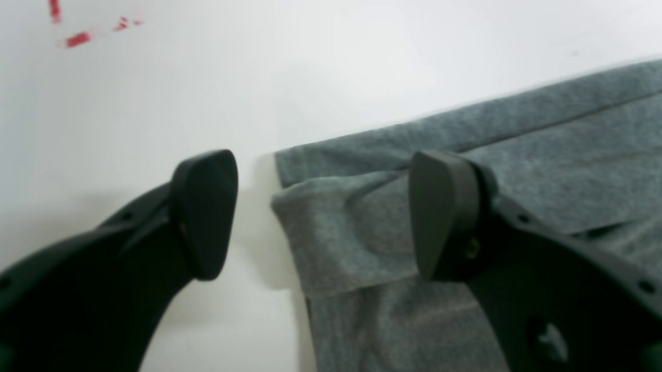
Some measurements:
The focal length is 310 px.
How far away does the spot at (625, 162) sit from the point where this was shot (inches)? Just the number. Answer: 6.9
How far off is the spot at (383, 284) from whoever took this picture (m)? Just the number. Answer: 0.200
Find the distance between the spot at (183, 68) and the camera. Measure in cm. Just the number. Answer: 22.9
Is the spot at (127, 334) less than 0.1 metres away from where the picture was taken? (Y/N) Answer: Y.
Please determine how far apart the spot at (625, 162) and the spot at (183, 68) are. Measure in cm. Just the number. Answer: 29.6
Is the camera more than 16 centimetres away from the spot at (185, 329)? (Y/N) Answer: Y.
